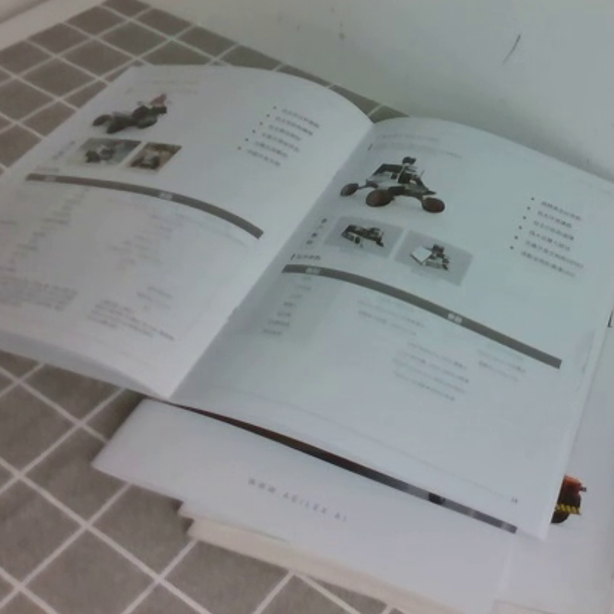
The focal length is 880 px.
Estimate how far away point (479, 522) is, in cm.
44.3
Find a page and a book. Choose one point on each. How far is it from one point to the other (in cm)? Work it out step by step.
Page: pixel (127, 235), depth ≈ 54.5 cm
Book: pixel (385, 294), depth ≈ 52.7 cm
Gap across the image ≈ 16.4 cm
Depth gap = 54.5 - 52.7 = 1.8 cm
Total distance = sqrt(gap across the image^2 + depth gap^2) = sqrt(16.4^2 + 1.8^2) = 16.5 cm
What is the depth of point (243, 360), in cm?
49.1
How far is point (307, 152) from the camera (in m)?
0.621
